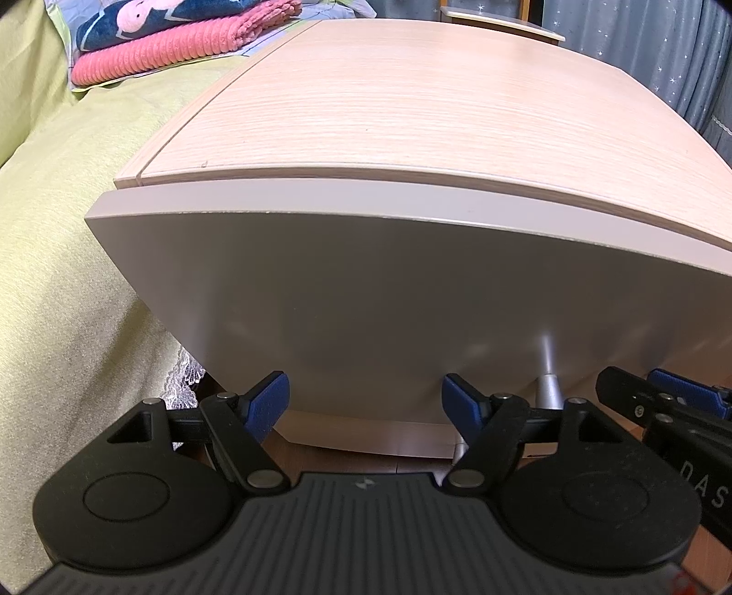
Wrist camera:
Which is closer to the camera if you compare the silver handle at (548, 385) and the point at (593, 235)?
point at (593, 235)
Tell me the distance from the camera to the point at (518, 65). Answer in inches. Leave out the unit.
6.7
depth from camera for the point at (130, 490)
Answer in inches. Leave out the unit.
1.8
Find the distance between the point at (116, 141) and the camera. Answer in inches. Leave out the unit.
9.9
Please tell me the depth of the point at (590, 486) as seen from the camera. Answer in inches. Leave out the unit.
1.9
Estimate the real-world distance between the silver handle at (548, 385) and the point at (593, 235). Answer in inches. Leave out the unit.
2.9
